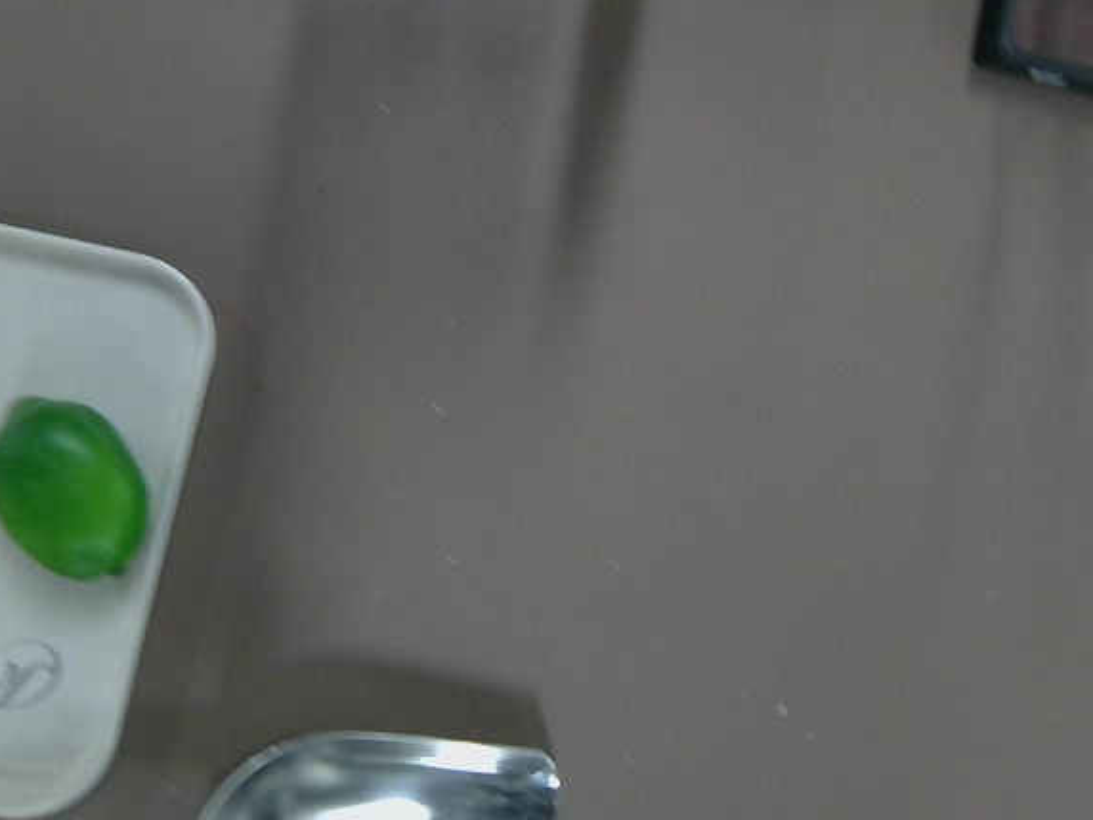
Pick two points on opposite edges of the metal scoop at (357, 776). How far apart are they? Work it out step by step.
Actual span ≈ 13.0 cm
Edge pixels: (232, 776), (555, 776)
Span in pixels = 555 - 232 = 323 px
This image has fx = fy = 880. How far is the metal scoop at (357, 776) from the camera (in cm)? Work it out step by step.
Distance from the camera = focal length * actual span / span in pixels = 880 * 13.0 / 323 = 35.4 cm
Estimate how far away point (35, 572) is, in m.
0.345
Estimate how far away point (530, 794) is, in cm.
36.2
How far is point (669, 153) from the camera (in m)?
0.393
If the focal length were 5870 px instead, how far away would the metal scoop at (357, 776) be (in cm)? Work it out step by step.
Distance from the camera = focal length * actual span / span in pixels = 5870 * 13.0 / 323 = 236.3 cm
